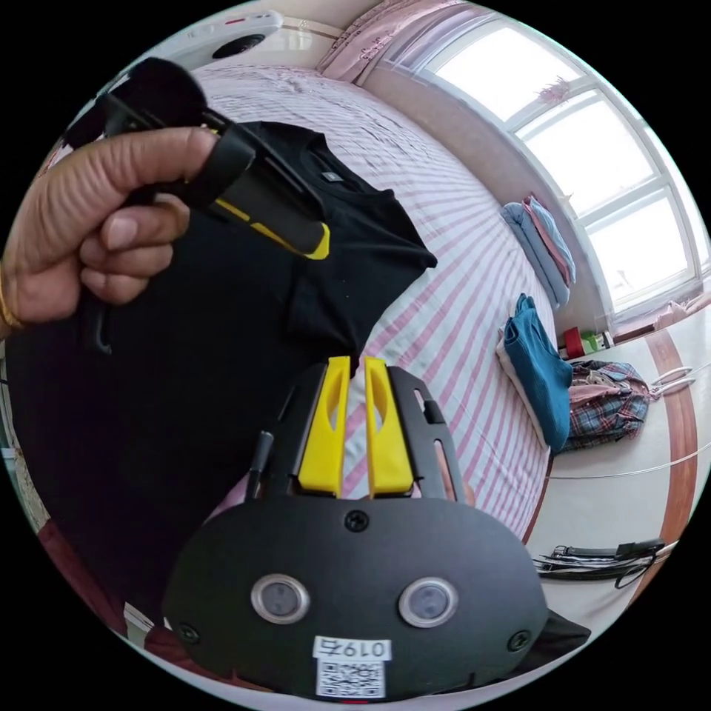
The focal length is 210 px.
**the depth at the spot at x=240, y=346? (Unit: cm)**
about 20.1 cm

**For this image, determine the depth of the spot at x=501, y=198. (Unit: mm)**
about 1193 mm

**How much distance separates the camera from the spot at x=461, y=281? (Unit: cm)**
about 45.3 cm

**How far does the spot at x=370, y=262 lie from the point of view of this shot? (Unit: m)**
about 0.314 m

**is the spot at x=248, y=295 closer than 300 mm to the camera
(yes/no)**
yes

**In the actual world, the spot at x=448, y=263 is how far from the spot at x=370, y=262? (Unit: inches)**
about 9.8 in

